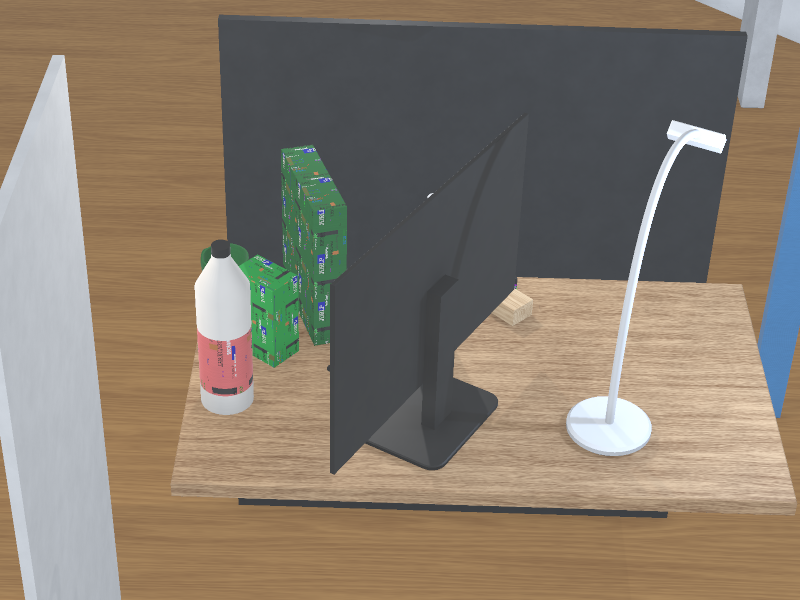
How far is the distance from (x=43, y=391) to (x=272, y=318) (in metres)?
0.398

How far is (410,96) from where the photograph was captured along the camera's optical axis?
3.257 meters

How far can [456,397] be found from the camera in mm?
2793

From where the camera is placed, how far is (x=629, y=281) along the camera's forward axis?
2.594m

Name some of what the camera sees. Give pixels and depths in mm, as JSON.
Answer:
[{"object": "box", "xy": [312, 235], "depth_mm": 2780}, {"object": "monitor", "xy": [425, 314], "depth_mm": 2602}]

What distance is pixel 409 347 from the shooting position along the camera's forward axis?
2.591m

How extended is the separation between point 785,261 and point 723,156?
68.7 cm

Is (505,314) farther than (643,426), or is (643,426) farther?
(505,314)

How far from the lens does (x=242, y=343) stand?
2684 mm

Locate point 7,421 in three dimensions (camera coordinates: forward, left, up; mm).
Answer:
(2538, 598, -185)

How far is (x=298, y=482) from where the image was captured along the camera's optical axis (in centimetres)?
262.9

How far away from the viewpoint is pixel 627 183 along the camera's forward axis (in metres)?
3.367

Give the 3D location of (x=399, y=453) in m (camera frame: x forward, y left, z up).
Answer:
(2.676, 0.001, -0.247)

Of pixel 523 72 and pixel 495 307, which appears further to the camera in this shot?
pixel 523 72

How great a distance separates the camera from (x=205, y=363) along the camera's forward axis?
2706 mm

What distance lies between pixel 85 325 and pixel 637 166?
3.719 feet

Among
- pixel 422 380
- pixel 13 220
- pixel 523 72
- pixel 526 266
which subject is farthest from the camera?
pixel 526 266

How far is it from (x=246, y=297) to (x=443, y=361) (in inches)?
12.98
